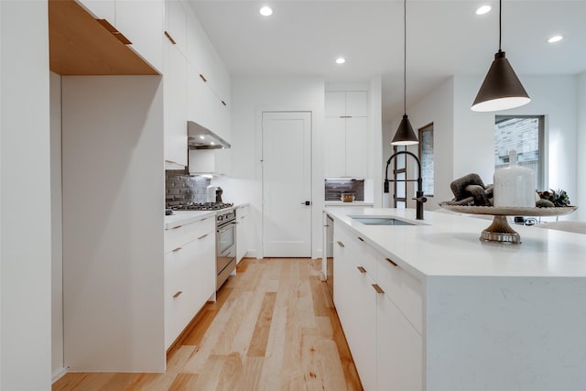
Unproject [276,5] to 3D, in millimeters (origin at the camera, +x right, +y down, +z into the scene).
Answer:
(-175, -1955, 2863)

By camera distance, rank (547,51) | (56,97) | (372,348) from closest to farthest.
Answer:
1. (372,348)
2. (56,97)
3. (547,51)

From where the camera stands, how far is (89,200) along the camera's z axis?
1.62 m

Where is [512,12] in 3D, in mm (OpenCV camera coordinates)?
(2357, -1969, 2984)

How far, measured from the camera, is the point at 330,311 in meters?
2.49

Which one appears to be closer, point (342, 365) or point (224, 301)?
point (342, 365)

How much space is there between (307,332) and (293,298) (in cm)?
72

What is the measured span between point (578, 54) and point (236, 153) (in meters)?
5.17

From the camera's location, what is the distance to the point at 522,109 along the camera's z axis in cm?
464

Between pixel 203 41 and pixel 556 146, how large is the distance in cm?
567

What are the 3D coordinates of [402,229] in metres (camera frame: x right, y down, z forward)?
(0.57, 0.18, 1.45)

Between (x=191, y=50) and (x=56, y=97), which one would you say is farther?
(x=191, y=50)

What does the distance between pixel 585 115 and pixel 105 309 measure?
6.76 m

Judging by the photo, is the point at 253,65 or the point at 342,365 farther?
the point at 253,65

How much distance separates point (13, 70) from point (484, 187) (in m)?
1.65

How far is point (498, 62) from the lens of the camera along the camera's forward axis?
56.1 inches

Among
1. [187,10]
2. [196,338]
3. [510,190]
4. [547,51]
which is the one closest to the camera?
[510,190]

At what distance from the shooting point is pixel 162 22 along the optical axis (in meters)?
1.67

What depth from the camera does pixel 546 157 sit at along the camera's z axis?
4664mm

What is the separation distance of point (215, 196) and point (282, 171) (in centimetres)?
122

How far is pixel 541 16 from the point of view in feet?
10.1

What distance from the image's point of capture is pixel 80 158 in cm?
161

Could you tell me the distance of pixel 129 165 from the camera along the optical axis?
1630 millimetres
